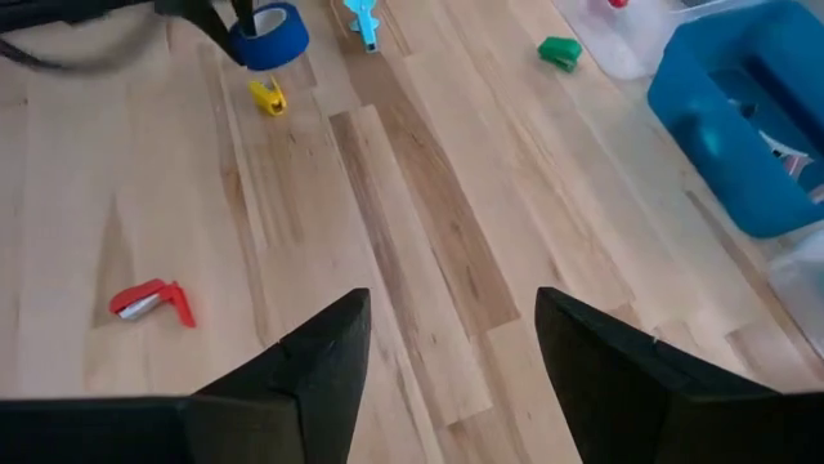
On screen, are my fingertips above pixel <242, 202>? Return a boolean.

False.

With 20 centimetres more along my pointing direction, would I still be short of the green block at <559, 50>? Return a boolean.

true

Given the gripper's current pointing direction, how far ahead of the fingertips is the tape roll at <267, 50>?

26.0 centimetres forward.

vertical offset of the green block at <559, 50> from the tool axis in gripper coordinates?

Shift 7.9 centimetres up.

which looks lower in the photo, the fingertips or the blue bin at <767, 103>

The fingertips are lower in the photo.

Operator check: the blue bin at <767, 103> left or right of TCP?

Right, that's it.

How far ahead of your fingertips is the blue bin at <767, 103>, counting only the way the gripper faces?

31.6 centimetres ahead.

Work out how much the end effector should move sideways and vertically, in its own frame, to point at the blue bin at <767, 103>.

Shift 31.6 centimetres to the right and 3.3 centimetres up.

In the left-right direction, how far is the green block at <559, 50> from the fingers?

Looks like 12.1 centimetres to the right.

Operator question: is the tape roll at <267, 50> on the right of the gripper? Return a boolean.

false

